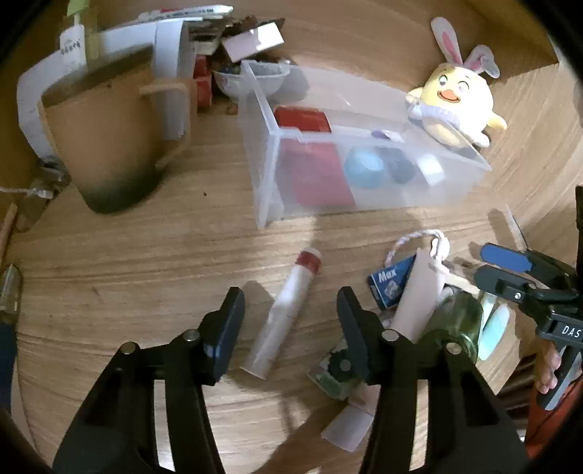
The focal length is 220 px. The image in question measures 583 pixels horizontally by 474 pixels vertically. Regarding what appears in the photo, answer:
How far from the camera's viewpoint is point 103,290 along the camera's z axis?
0.108 meters

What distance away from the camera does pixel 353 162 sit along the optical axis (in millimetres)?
128

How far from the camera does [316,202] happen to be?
158 mm

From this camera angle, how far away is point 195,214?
0.156m

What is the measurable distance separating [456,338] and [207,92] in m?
0.318

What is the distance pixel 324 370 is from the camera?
101 millimetres

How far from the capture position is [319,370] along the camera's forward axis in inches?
4.00

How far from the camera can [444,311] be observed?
112 mm

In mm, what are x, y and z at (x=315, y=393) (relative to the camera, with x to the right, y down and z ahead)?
(14, 89, 103)

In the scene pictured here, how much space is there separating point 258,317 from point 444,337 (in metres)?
0.106

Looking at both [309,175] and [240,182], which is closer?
[309,175]

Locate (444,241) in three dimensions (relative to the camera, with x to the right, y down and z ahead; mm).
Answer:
(138, 5, 167)

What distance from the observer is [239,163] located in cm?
19.7

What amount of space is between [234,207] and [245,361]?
110mm

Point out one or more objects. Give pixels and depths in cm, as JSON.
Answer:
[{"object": "red box", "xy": [301, 120], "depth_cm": 20.6}]

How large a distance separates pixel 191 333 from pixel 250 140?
0.506ft

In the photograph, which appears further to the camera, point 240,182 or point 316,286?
point 240,182

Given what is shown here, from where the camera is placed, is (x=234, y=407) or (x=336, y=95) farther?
(x=336, y=95)
